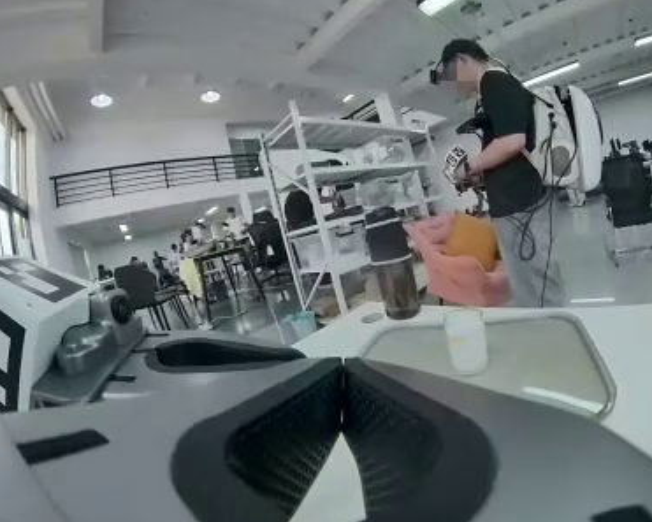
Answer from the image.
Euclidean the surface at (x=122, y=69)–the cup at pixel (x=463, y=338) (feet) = 9.5
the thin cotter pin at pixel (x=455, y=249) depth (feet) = can't see any thin cotter pin
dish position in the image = (x=559, y=366)
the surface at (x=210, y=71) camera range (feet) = 7.0
